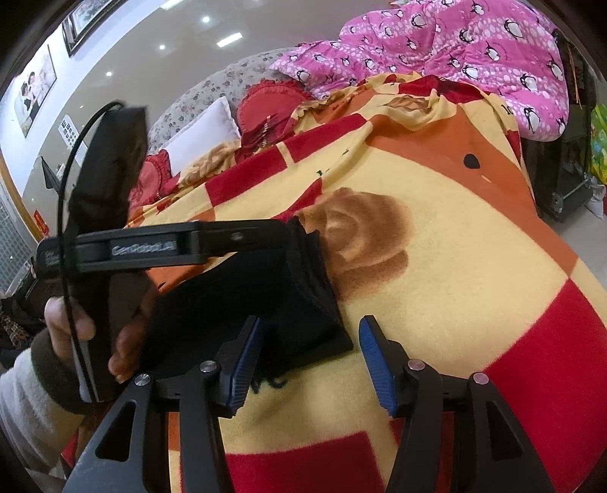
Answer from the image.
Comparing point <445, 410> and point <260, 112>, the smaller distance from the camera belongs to point <445, 410>.
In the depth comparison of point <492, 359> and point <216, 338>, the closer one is point <492, 359>.
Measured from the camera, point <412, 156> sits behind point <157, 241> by 115 millimetres.
